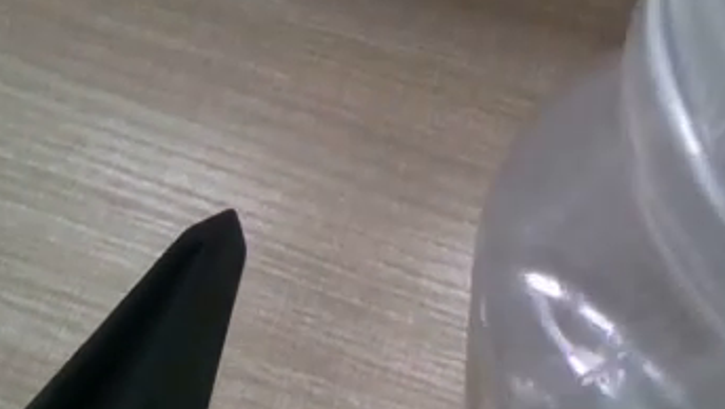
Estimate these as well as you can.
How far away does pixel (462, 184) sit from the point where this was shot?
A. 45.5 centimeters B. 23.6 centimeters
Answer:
B.
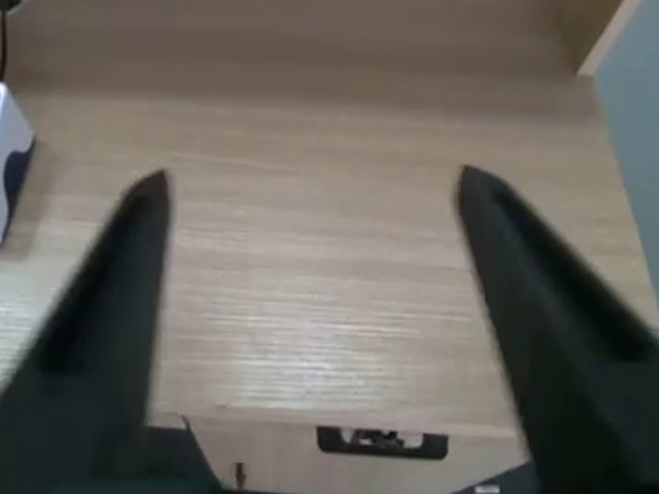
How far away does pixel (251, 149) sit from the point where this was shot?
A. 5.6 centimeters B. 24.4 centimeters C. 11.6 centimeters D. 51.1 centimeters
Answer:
D.
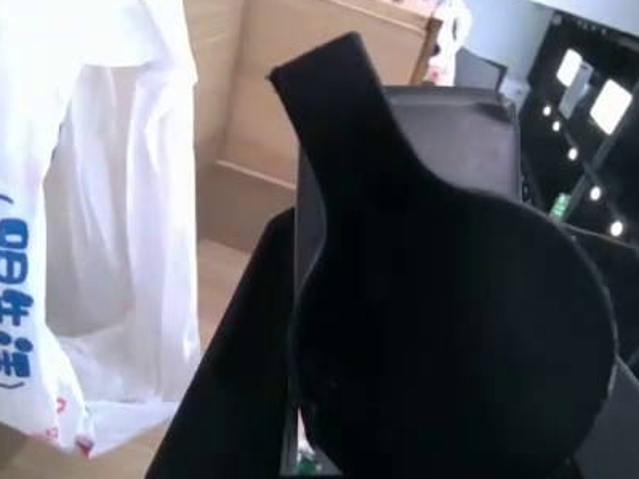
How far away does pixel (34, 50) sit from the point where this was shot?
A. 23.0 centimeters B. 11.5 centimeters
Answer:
A.
